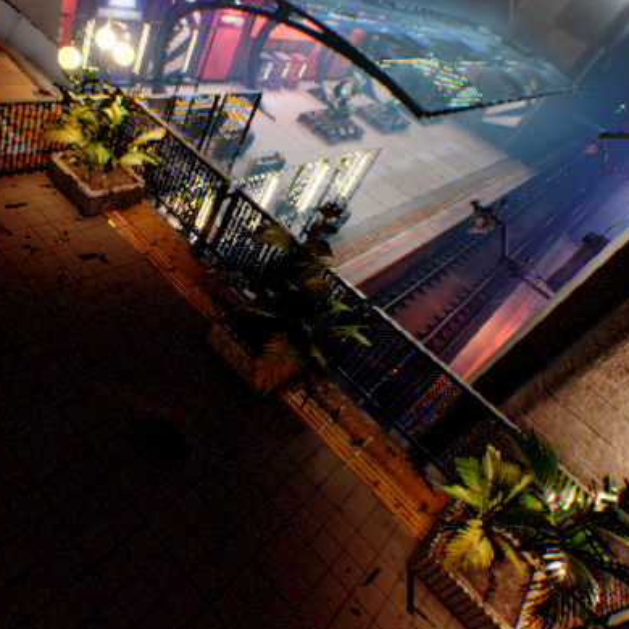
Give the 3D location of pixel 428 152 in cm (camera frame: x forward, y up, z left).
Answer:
(3663, 1138, -765)

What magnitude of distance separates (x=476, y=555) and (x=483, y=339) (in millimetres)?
17928

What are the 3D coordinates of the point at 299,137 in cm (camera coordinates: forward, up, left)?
(2870, 1006, 96)

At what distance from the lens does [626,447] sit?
6.33 metres

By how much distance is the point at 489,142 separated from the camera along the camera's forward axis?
4528 centimetres

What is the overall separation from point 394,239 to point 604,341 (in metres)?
19.5

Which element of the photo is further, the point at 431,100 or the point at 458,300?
the point at 431,100

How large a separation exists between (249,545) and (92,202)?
4862 millimetres

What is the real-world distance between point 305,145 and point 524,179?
21397mm

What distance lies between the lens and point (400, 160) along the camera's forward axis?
33.1 metres

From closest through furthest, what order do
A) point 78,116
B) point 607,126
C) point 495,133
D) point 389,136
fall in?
point 78,116 → point 389,136 → point 495,133 → point 607,126

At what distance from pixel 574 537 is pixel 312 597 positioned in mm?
2544

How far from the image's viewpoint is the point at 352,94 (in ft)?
101

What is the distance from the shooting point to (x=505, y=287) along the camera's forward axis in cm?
2951

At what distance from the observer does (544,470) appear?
17.6 ft

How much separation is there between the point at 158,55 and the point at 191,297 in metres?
20.3

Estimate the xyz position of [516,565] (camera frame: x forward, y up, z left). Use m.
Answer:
(5.10, -2.20, -1.75)

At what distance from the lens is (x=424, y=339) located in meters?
22.1

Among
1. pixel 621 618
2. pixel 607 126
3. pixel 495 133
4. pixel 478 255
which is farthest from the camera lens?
pixel 607 126

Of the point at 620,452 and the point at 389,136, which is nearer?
the point at 620,452

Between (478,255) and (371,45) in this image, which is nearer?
(478,255)

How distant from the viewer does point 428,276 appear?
85.3 feet

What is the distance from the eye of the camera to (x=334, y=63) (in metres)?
37.4
